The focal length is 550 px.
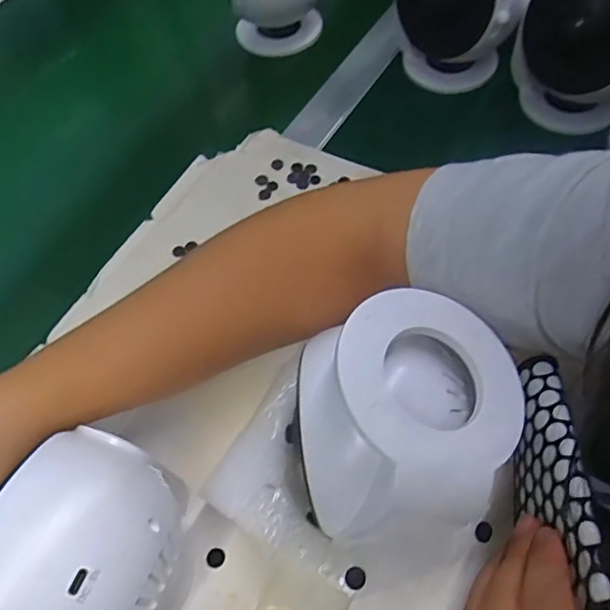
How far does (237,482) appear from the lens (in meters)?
0.30

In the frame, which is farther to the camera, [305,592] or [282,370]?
[282,370]

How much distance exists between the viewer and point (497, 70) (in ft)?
1.61

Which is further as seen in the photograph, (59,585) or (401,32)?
(401,32)

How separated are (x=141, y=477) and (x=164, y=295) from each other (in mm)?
88

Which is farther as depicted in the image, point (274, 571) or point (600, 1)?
point (600, 1)

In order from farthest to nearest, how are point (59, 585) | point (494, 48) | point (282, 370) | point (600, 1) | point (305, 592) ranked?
1. point (494, 48)
2. point (600, 1)
3. point (282, 370)
4. point (305, 592)
5. point (59, 585)

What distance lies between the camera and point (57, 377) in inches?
10.64

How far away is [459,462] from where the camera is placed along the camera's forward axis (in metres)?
0.21

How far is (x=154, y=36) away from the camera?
3.667 ft

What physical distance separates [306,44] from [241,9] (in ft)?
0.22

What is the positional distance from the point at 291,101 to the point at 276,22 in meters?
0.62

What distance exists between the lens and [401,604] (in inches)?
11.15

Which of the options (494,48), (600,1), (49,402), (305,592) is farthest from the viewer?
(494,48)

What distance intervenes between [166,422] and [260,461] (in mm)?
88

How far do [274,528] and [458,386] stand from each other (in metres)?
0.12

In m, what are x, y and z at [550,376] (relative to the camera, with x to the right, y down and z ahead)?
(0.118, 0.035, 0.259)

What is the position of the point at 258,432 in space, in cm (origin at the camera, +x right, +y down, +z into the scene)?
(-2.6, 7.2, 31.3)

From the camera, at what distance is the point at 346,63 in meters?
0.56

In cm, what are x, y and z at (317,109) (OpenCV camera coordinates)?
(1.4, -21.6, 61.4)

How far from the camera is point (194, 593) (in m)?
0.31

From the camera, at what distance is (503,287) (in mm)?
241

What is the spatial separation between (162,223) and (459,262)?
266mm
